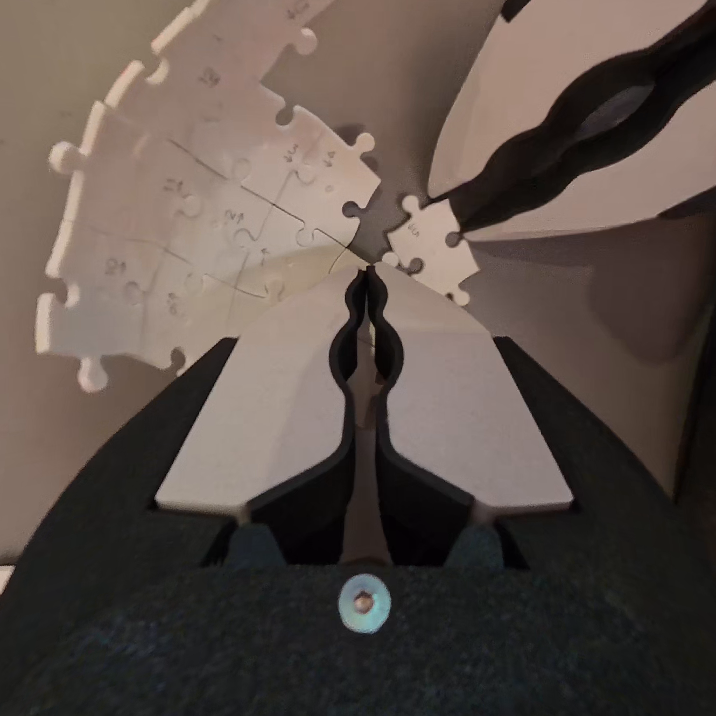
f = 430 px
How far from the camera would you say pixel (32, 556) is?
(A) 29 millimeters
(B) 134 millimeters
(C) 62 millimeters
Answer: (C)
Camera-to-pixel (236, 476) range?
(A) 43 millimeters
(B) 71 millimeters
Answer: (B)
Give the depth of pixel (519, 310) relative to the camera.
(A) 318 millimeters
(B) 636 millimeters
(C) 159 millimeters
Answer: (C)
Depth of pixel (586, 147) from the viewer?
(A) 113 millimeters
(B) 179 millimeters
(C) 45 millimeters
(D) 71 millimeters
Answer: (A)
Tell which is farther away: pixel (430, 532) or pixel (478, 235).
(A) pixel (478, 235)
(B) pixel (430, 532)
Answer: (A)
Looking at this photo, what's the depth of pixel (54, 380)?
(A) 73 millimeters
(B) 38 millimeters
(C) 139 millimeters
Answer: (C)
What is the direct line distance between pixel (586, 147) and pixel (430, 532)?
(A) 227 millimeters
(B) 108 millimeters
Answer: (B)
